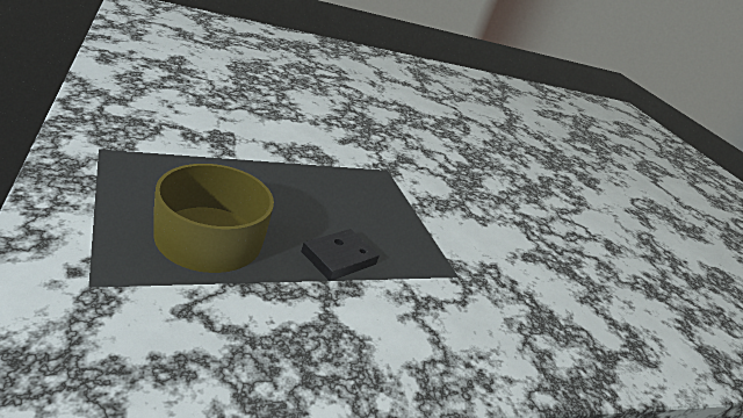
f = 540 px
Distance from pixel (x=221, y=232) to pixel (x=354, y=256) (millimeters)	137
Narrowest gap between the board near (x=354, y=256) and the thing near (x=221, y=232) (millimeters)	37
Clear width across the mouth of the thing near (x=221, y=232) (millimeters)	94
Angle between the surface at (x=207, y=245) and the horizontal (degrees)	88
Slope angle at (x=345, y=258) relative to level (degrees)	0
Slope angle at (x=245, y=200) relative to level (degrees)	88
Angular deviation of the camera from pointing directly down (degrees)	59
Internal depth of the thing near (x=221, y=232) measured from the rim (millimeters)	48
